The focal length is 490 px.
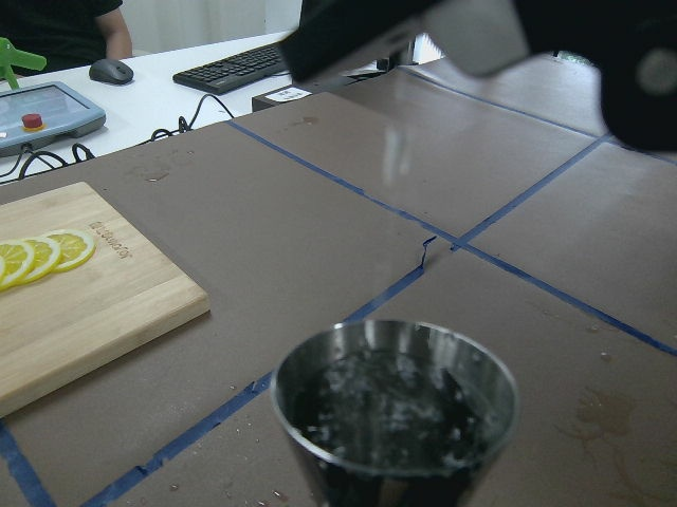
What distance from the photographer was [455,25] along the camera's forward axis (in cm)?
7.0

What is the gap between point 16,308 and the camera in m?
0.36

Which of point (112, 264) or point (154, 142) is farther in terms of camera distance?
point (154, 142)

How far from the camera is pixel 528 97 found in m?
0.87

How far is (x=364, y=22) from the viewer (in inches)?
2.99

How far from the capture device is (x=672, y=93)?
65 millimetres

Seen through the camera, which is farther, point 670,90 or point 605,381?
point 605,381

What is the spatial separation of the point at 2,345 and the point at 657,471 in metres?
0.44

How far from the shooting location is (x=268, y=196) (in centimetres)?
54.7

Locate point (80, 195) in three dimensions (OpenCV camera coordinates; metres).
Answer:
(-0.259, -0.061, 0.493)

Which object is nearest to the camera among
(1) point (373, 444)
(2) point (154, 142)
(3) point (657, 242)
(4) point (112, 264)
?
(1) point (373, 444)

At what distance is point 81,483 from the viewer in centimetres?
28.0

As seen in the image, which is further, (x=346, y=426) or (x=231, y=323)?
(x=231, y=323)

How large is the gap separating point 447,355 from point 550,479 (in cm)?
23.2

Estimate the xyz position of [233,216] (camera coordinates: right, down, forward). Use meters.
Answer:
(-0.110, -0.042, 0.513)

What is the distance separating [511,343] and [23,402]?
34.7cm

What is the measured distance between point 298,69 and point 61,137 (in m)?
0.93

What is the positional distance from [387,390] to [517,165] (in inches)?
23.40

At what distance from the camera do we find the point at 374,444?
116 mm

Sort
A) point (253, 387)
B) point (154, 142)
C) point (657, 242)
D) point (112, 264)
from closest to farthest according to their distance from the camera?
point (253, 387) < point (112, 264) < point (657, 242) < point (154, 142)

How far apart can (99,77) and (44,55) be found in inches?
18.29

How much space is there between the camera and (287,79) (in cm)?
118.3

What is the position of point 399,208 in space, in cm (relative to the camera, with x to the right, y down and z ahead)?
(6.7, -5.3, 54.4)
